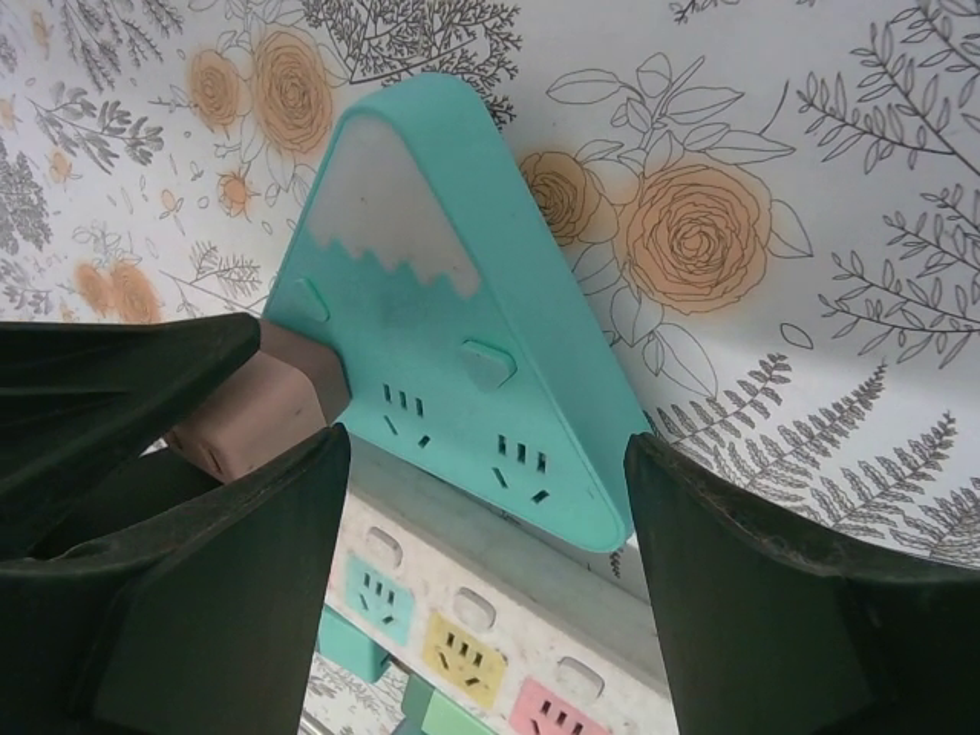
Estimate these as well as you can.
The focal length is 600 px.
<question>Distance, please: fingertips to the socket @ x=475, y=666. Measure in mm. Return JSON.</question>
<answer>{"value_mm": 121}</answer>
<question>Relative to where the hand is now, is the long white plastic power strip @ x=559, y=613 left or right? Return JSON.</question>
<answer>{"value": "right"}</answer>
